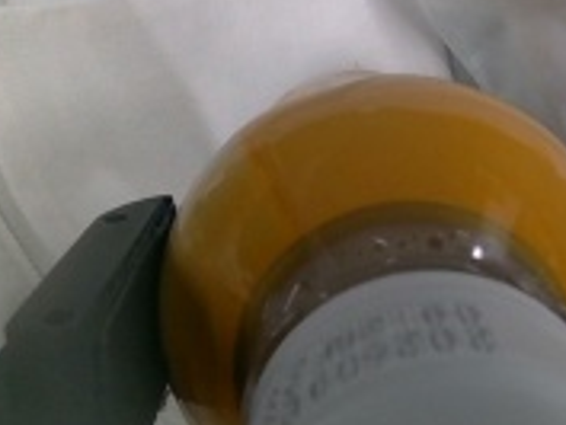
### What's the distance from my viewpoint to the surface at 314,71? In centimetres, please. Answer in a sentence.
From the lens, the surface at 314,71 is about 22.7 cm away.

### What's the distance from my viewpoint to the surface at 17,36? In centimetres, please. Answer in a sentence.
From the lens, the surface at 17,36 is about 20.8 cm away.

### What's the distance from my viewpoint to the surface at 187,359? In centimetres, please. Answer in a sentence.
From the lens, the surface at 187,359 is about 8.8 cm away.

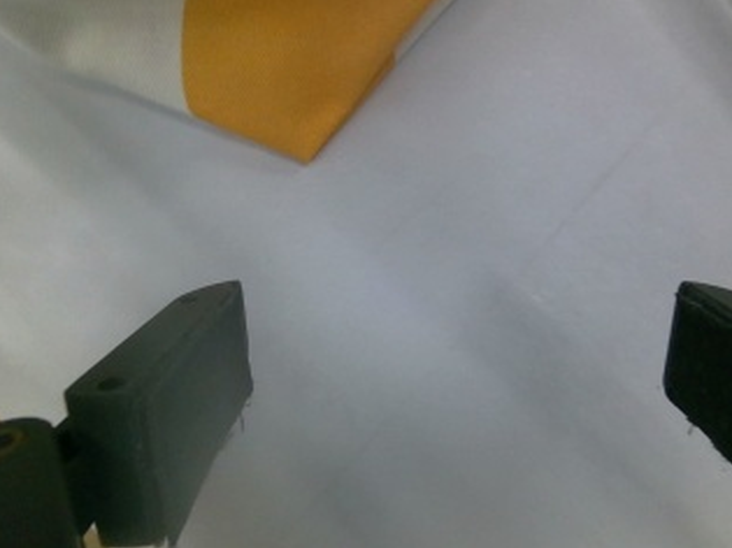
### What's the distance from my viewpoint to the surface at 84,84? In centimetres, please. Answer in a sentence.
From the lens, the surface at 84,84 is about 16.8 cm away.

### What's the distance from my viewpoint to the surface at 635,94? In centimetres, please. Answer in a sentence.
From the lens, the surface at 635,94 is about 14.9 cm away.

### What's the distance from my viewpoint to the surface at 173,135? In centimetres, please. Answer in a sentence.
From the lens, the surface at 173,135 is about 16.5 cm away.

